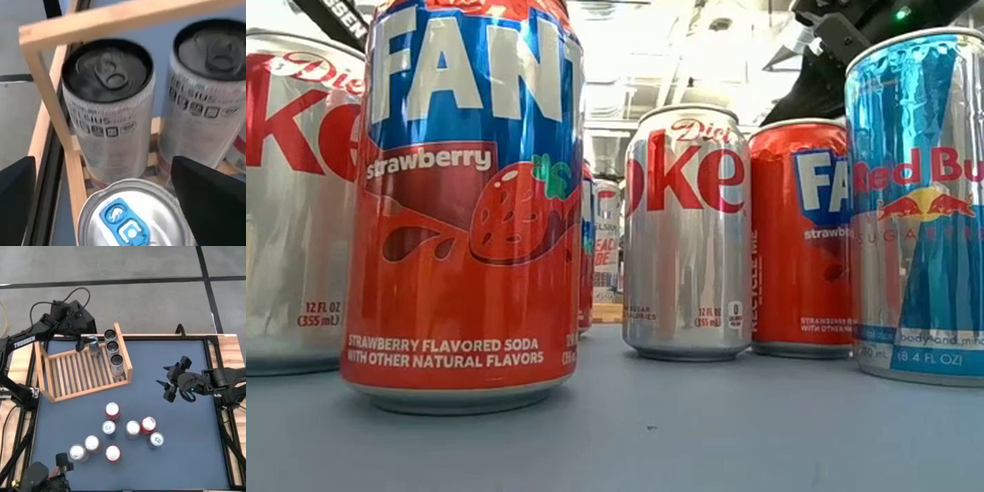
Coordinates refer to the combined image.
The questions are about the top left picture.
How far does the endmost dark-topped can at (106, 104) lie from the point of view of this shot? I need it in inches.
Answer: 6 in
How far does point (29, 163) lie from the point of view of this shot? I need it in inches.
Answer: 4 in
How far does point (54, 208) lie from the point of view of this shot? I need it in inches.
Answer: 9 in
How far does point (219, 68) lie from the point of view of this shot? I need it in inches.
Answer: 6 in
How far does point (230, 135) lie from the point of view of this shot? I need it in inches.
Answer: 8 in
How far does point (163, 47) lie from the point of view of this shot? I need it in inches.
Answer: 17 in
